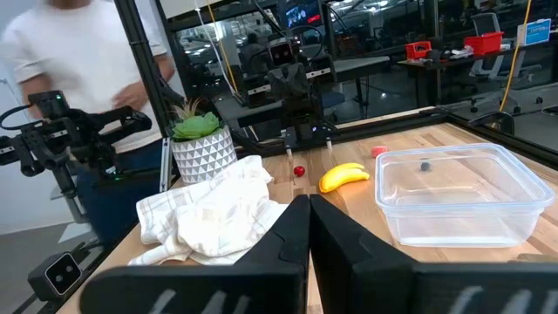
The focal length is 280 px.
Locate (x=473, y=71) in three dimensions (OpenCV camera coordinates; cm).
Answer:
(192.4, -86.4, 284.3)

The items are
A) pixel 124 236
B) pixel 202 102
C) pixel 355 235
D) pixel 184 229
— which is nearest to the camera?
pixel 355 235

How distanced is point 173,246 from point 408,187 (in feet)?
1.234

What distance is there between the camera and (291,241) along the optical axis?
0.223ft

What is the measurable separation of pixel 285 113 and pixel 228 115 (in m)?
0.500

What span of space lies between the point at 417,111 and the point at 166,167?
0.715 m

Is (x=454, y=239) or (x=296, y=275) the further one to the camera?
(x=454, y=239)

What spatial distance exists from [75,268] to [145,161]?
57.3 centimetres

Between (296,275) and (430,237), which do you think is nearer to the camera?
(296,275)

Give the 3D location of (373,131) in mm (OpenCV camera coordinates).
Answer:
(238, -69, 753)

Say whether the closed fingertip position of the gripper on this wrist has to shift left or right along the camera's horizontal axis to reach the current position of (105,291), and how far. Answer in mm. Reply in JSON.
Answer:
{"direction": "left", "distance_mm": 33}

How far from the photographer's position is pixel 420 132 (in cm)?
68.8

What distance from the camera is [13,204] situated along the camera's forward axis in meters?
2.338

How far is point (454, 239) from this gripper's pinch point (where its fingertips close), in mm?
304

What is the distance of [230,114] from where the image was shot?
3.905 feet

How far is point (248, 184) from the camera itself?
46.6 centimetres

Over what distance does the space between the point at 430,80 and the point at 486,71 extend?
0.634 metres

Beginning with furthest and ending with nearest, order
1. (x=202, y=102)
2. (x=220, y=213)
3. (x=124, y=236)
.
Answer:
(x=202, y=102) > (x=124, y=236) > (x=220, y=213)

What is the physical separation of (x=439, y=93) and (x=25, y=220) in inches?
155.23

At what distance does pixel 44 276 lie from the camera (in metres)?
0.363

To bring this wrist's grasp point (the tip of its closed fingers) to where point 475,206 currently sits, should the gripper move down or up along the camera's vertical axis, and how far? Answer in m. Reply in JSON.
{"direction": "down", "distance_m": 0.033}

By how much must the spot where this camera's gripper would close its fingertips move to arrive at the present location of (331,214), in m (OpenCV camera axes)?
(0.004, -0.001, -0.023)

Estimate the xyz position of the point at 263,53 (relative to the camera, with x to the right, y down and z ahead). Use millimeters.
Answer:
(-42, -210, 573)

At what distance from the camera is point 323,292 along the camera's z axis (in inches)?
3.29

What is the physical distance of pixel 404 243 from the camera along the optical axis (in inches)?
13.72

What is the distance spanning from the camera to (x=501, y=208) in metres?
0.283

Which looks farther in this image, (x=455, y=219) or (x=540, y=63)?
(x=540, y=63)
